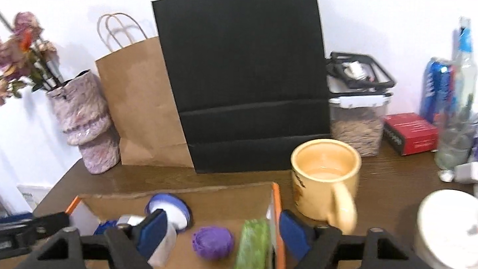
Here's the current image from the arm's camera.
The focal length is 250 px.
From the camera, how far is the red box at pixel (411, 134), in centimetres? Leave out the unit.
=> 35.7
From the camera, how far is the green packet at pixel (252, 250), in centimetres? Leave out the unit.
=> 27.3
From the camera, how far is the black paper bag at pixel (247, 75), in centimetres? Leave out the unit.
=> 35.8
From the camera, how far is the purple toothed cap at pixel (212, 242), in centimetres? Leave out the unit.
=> 30.2
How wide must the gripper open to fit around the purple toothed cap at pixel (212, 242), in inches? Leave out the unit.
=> 2.2
